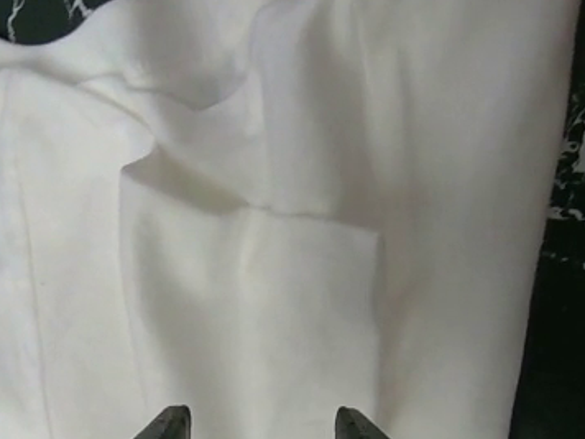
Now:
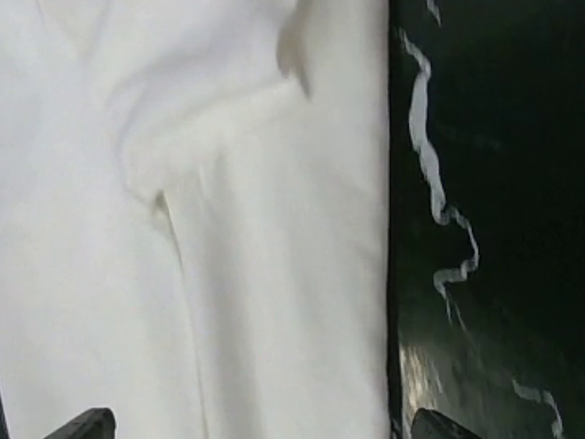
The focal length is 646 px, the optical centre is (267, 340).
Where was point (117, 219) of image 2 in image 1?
out of view
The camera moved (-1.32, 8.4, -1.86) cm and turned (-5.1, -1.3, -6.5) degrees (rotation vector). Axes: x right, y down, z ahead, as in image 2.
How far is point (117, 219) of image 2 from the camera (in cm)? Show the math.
Same point in image 1: out of view, so can't triangulate
Depth by eye ≈ 28.2 cm
